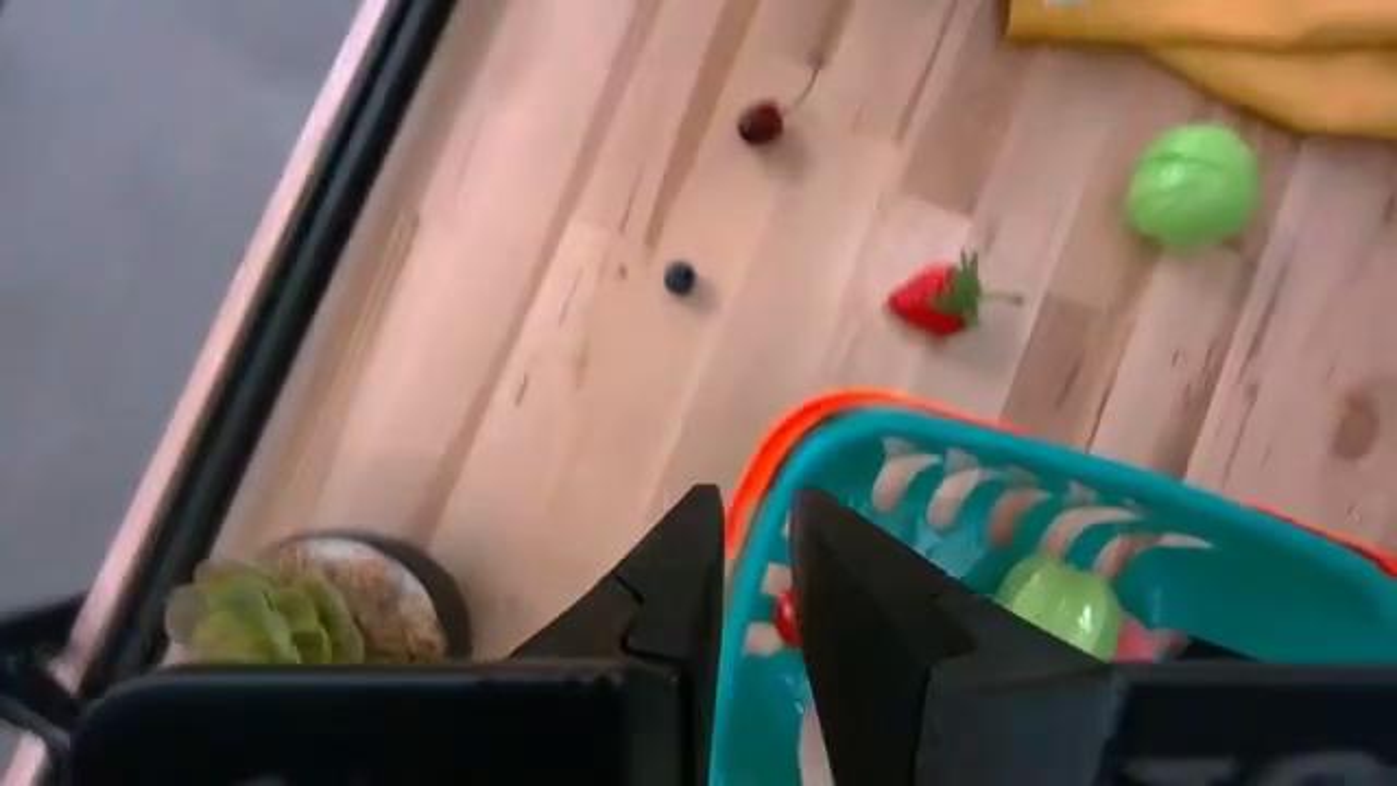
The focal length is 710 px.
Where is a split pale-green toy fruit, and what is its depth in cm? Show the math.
Location: (1195, 184)
Edge pixels: (1192, 125), (1192, 247)
Size in the image = 247 - 125 = 122 px
Actual size ≈ 5.2 cm
Depth = focal length * actual size / size in the image = 710 * 5.2 / 122 = 30.3 cm
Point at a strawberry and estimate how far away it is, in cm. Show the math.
Location: (939, 298)
Edge pixels: (935, 265), (966, 325)
Size in the image = sqrt((966 - 935)^2 + (325 - 265)^2) = 68 px
Actual size ≈ 3.0 cm
Depth = focal length * actual size / size in the image = 710 * 3.0 / 68 = 31.3 cm
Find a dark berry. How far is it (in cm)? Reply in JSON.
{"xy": [765, 116], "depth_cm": 32.3}
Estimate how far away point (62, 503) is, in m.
1.16
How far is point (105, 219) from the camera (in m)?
1.19
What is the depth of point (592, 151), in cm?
34.1
